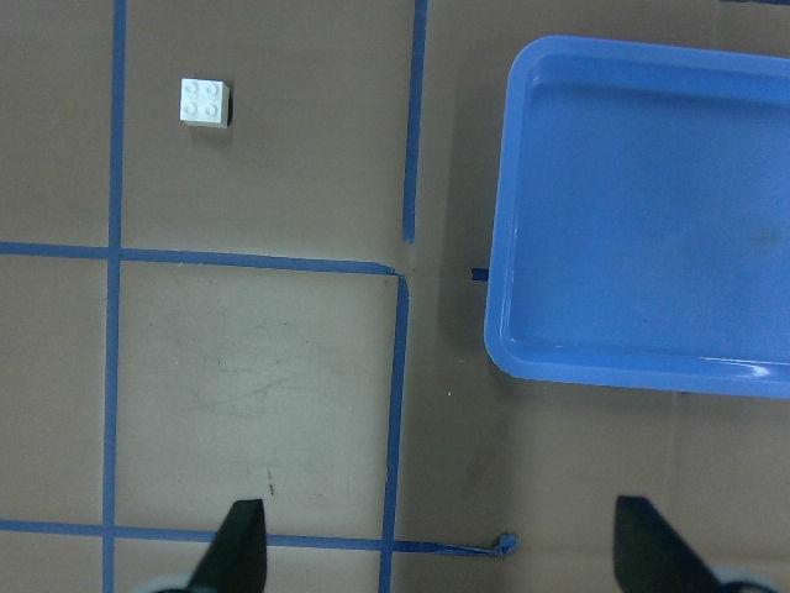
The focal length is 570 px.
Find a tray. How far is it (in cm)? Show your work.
Position in the image: (654, 210)
Opposite edges: (634, 386), (662, 45)
Span in pixels = √((662 - 634)² + (386 - 45)²) = 342 px
Physical span ≈ 26.2 cm
Depth = focal length · physical span / span in pixels = 570 · 26.2 / 342 = 43.7 cm
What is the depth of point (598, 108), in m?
0.464
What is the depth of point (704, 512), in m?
0.499
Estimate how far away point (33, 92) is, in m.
0.459
